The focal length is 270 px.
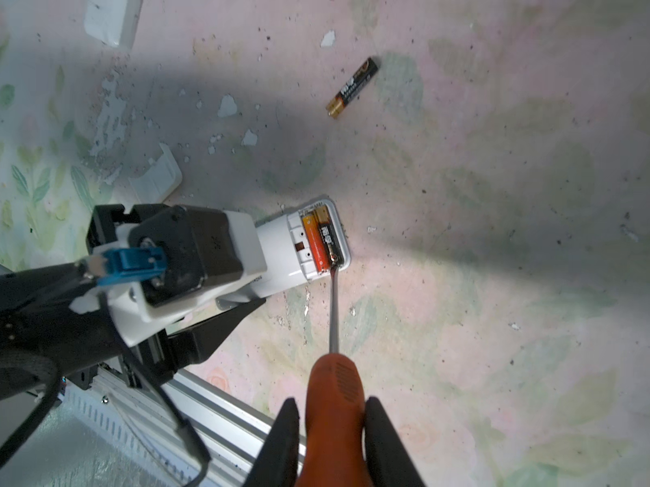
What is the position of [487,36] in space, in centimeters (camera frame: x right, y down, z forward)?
(10.3, -12.2, 17.8)

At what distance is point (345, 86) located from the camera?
201 mm

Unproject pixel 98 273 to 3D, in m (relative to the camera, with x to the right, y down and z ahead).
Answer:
(-0.071, 0.009, 0.086)

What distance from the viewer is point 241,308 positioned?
0.21m

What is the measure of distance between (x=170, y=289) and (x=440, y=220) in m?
0.17

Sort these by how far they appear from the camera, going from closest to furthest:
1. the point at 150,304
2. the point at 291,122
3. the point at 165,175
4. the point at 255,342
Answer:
the point at 150,304, the point at 291,122, the point at 255,342, the point at 165,175

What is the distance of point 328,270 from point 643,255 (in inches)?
7.50

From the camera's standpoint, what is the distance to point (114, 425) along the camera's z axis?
0.33m

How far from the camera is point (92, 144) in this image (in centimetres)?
31.4

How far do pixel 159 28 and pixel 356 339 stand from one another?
0.32 m

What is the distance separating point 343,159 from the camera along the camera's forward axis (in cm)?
21.4

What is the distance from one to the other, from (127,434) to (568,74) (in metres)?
0.51

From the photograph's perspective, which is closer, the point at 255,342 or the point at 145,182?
the point at 255,342

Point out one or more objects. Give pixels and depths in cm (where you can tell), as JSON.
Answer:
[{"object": "loose battery", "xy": [352, 87], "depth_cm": 20.0}, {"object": "screwdriver", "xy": [334, 393]}]

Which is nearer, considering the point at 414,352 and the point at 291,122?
the point at 414,352

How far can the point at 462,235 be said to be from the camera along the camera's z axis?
188 mm

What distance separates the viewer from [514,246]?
0.584 ft

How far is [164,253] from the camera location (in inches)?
4.11
